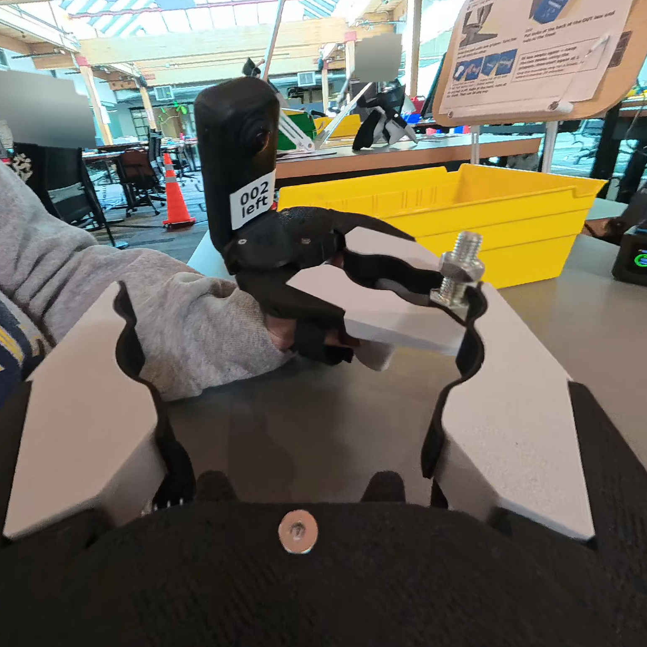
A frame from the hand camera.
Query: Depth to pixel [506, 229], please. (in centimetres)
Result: 32.7 centimetres
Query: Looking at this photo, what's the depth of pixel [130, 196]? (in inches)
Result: 161.8 inches
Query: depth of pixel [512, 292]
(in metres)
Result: 0.365 metres
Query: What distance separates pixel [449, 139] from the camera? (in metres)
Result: 0.939 metres
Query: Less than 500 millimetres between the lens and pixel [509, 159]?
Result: no
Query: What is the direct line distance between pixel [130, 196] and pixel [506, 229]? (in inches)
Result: 193.4 inches
